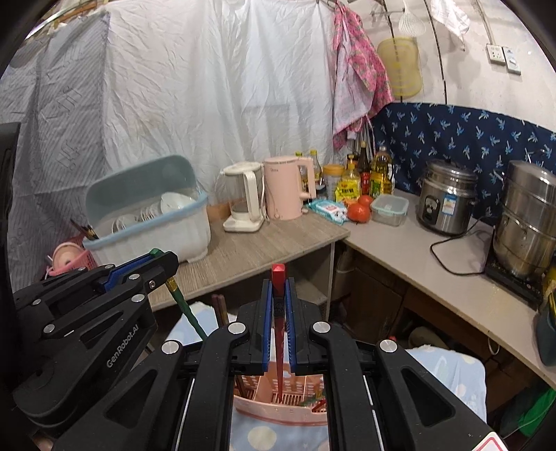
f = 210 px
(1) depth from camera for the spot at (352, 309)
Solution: 101.9 centimeters.
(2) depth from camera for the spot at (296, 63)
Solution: 76.7 centimeters.
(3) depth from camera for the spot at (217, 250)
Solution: 67.4 centimeters.
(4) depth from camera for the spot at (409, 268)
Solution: 54.6 centimeters.
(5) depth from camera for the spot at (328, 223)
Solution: 77.5 centimeters.
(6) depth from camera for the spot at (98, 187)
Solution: 47.8 centimeters.
